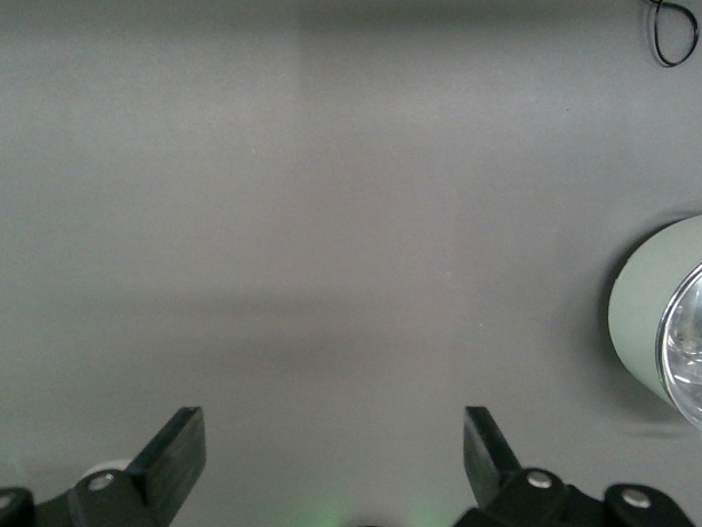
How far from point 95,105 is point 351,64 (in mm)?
344

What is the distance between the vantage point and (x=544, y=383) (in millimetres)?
617

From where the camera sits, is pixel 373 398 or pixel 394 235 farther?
pixel 373 398

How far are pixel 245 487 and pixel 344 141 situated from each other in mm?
545

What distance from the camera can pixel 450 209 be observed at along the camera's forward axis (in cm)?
58.1

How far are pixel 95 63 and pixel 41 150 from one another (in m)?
0.142

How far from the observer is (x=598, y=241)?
22.58 inches

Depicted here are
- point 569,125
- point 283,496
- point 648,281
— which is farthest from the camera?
point 283,496

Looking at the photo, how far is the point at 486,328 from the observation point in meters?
0.608

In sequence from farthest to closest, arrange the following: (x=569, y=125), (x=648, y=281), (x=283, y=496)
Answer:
(x=283, y=496) → (x=569, y=125) → (x=648, y=281)

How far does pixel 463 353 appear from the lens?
618 mm

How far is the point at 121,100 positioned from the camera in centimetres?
58.5

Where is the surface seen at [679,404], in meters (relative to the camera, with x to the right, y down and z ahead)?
(0.355, 0.153, 0.470)

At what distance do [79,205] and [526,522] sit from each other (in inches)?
26.97

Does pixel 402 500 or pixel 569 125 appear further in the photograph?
pixel 402 500

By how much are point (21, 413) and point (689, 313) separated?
974mm

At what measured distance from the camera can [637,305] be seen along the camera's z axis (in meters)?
0.512

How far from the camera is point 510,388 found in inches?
24.52

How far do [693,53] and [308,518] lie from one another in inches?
32.44

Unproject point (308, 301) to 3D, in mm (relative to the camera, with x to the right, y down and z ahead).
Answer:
(-59, 54, 620)

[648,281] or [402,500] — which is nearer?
[648,281]

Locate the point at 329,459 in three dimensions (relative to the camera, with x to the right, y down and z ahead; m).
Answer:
(-0.033, 0.298, 0.668)

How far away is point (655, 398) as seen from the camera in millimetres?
609
